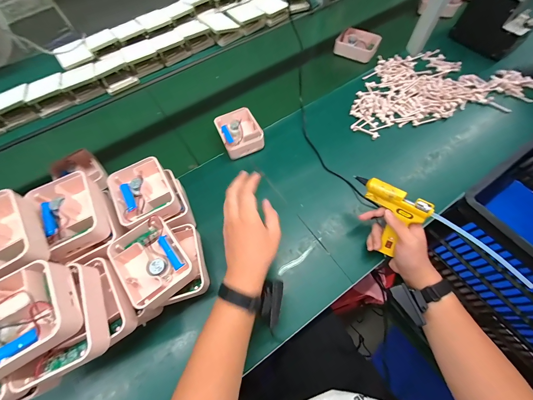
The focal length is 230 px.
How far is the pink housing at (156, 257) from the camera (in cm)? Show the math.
Endpoints: (129, 231), (171, 296)
Physical span ≈ 13.3 cm
Span in the image = √((171 - 129)² + (296 - 231)²) = 77 px
Depth = focal length · physical span / span in the image = 230 · 13.3 / 77 = 39.7 cm
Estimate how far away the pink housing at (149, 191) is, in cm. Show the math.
Endpoints: (139, 161), (165, 219)
Physical span ≈ 12.4 cm
Span in the image = √((165 - 139)² + (219 - 161)²) = 64 px
Depth = focal length · physical span / span in the image = 230 · 12.4 / 64 = 44.6 cm
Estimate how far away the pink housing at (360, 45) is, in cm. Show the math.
Endpoints: (336, 38), (376, 51)
Physical span ≈ 14.4 cm
Span in the image = √((376 - 336)² + (51 - 38)²) = 42 px
Depth = focal length · physical span / span in the image = 230 · 14.4 / 42 = 78.9 cm
